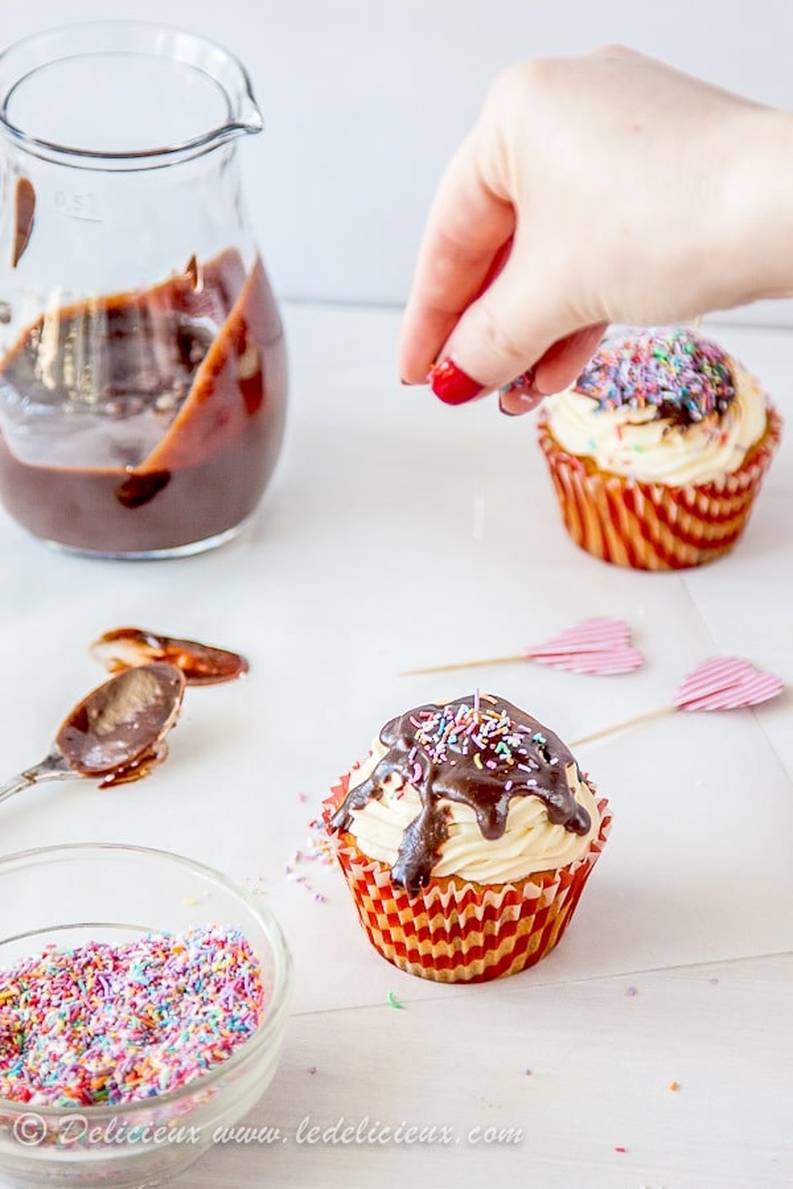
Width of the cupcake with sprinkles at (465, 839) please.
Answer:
0.070 meters
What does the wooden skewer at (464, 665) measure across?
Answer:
0.002 meters
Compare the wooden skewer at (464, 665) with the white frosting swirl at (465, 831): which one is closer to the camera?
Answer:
the white frosting swirl
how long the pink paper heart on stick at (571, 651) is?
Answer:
0.072 meters
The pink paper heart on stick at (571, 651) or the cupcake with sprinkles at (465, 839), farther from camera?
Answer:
the pink paper heart on stick
